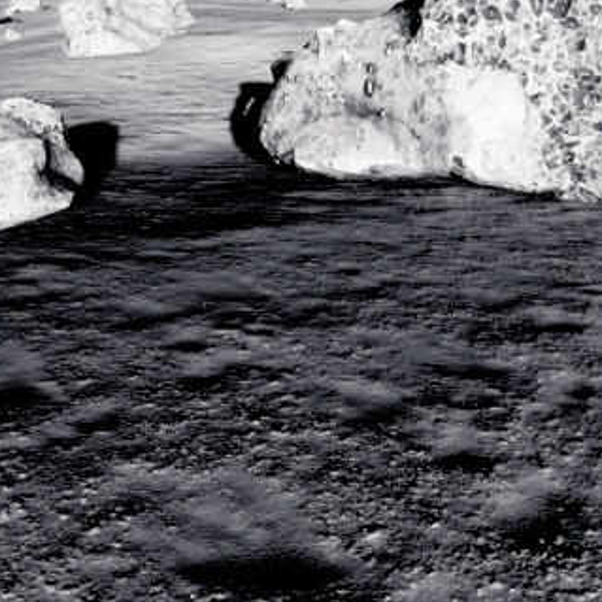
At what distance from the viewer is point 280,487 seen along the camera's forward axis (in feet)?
19.8

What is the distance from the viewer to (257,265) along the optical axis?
12111mm

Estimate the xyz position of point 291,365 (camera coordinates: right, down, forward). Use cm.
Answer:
(-11, 81, 825)

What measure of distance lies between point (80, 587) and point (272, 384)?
3332 mm

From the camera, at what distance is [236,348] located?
28.4 feet

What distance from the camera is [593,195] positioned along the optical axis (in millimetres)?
16599

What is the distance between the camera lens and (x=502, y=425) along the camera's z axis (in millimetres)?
7045

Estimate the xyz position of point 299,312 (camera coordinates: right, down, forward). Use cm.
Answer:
(-1, 13, 990)

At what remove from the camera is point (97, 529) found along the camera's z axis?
18.0ft

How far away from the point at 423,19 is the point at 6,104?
38.2ft

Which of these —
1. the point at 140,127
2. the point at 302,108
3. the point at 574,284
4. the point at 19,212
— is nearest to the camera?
the point at 574,284

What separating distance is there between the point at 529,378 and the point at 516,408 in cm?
84

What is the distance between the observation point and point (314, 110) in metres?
20.2

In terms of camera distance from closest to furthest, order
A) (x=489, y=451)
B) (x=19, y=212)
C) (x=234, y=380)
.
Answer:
(x=489, y=451), (x=234, y=380), (x=19, y=212)

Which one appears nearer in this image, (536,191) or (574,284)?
(574,284)

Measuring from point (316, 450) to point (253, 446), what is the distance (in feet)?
2.15

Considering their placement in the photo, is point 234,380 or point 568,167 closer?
point 234,380

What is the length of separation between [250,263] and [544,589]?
27.4 feet

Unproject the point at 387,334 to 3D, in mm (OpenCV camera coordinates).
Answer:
(1323, 462, 9155)

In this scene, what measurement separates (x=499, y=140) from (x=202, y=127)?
2299cm

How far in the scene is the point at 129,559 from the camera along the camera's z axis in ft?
17.1

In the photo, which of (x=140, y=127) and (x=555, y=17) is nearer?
(x=555, y=17)

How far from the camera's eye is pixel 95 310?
9.81 meters
